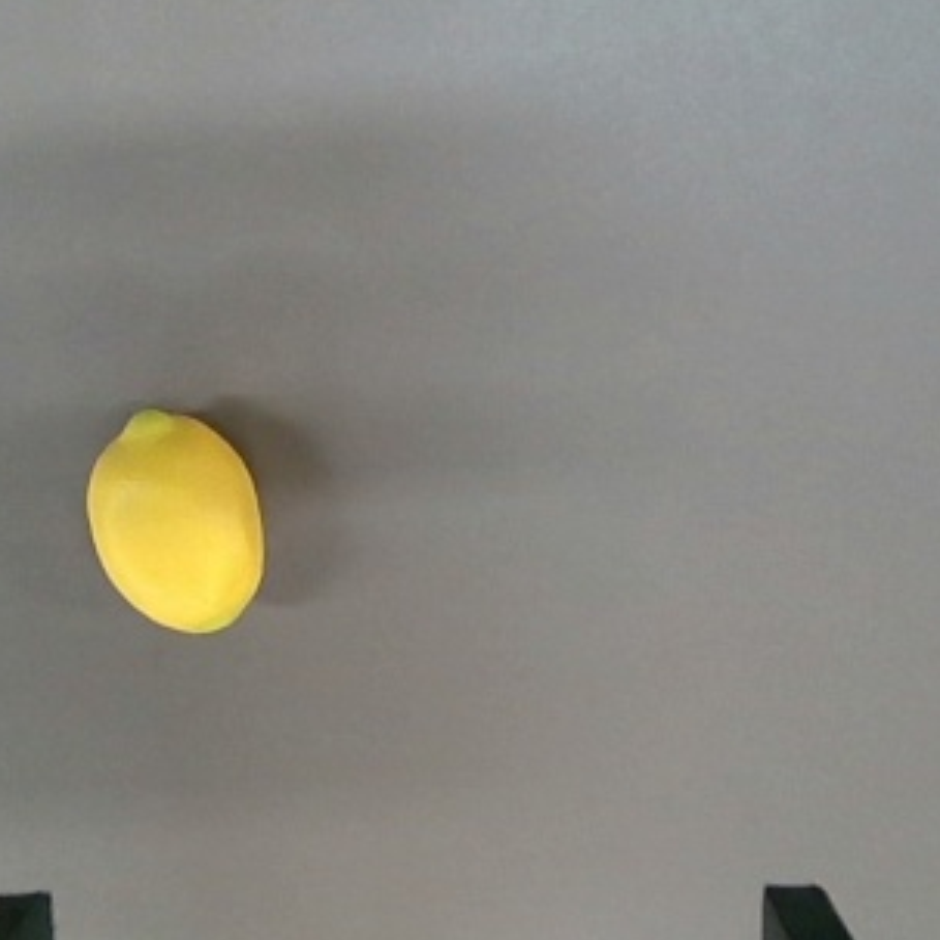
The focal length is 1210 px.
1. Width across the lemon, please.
6.3 cm
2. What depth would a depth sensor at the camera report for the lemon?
45.0 cm
